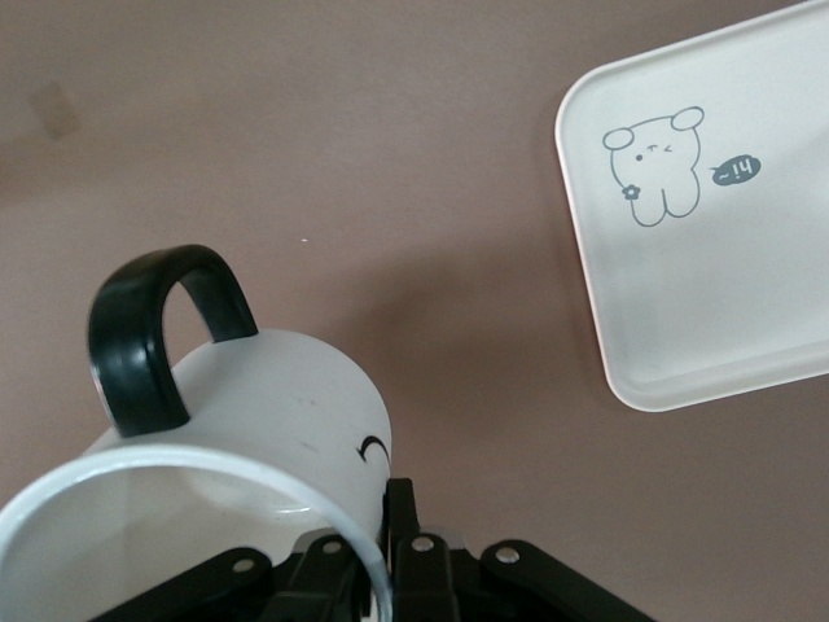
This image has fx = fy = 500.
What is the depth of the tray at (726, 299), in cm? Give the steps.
Real size ≈ 22.4 cm
Opposite edges: (685, 41), (760, 388)
Size in the image = sqrt((760 - 685)^2 + (388 - 41)^2) = 355 px
Distance = focal length * real size / size in the image = 500 * 22.4 / 355 = 31.5 cm
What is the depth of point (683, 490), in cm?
35.9
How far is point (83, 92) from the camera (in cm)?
31.1
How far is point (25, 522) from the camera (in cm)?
10.7
